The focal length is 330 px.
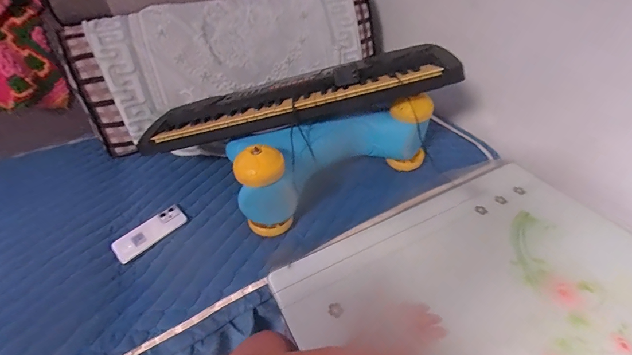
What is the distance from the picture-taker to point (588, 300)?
1.916ft

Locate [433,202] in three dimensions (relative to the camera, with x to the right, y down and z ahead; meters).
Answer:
(0.281, 0.060, 0.785)

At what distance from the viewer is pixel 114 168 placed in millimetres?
939

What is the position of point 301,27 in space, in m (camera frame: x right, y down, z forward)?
(-0.045, -0.485, 1.062)

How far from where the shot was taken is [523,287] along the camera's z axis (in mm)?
601

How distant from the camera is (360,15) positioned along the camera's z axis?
1.171m

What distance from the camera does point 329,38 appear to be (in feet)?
3.691

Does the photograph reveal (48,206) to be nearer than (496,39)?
Yes

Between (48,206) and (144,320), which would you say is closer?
(144,320)

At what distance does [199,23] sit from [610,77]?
1172 millimetres

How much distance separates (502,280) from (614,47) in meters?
0.770

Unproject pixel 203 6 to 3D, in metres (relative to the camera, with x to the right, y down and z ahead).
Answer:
(-0.339, -0.514, 0.988)

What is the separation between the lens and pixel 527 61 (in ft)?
3.479

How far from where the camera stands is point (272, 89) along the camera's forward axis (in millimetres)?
840

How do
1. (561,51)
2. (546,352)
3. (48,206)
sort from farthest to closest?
(561,51) > (48,206) > (546,352)

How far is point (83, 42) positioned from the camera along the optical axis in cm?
81.8

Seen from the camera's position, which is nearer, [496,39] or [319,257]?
[319,257]

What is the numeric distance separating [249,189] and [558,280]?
0.610m

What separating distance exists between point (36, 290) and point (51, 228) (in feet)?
0.629

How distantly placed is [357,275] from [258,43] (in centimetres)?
78.4

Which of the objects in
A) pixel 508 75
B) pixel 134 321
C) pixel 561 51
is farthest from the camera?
pixel 508 75

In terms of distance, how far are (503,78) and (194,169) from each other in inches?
40.85

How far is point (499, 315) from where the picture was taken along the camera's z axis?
1.878 feet
